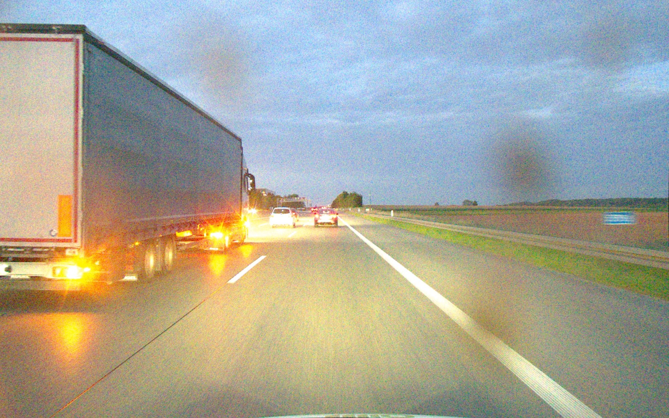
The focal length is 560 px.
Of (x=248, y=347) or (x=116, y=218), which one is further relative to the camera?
(x=116, y=218)

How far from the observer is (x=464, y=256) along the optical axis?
17874mm

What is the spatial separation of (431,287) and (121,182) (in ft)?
19.3

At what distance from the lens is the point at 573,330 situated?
707 centimetres

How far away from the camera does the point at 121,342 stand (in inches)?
248

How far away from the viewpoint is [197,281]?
1148 cm

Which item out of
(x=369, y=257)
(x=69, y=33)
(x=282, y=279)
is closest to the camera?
(x=69, y=33)

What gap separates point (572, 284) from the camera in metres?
11.5

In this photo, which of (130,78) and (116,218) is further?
(130,78)

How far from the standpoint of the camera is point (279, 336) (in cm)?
668

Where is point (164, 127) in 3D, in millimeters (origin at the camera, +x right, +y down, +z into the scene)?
(-3681, -1555, 11793)

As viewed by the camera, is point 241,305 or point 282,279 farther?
point 282,279

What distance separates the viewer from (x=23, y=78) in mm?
6593

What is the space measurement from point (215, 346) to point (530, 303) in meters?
5.37

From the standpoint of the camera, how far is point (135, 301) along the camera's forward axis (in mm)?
9062

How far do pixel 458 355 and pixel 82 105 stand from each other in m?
6.02

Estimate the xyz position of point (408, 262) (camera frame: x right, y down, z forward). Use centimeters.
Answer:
(196, 154, 1614)

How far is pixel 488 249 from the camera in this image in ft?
66.8

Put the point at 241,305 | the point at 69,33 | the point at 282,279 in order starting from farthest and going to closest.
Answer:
the point at 282,279 → the point at 241,305 → the point at 69,33

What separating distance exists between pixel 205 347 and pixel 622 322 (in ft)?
18.2

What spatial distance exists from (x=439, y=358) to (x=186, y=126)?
952 centimetres

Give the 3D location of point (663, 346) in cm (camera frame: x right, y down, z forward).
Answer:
(366, 151, 637)

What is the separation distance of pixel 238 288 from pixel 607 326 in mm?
6400
